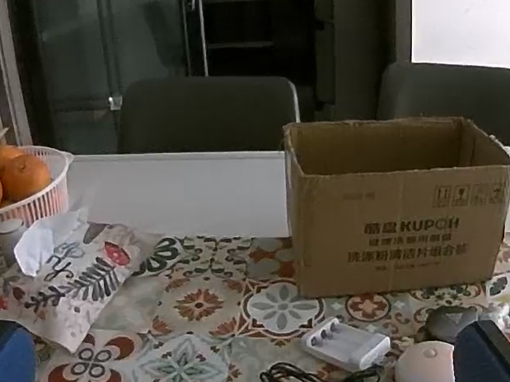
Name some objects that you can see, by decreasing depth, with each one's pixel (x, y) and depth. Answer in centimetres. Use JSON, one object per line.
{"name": "black chair", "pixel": [193, 114], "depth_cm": 99.6}
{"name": "orange fruit", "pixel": [25, 176], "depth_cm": 65.6}
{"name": "white battery charger", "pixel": [346, 347], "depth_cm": 44.9}

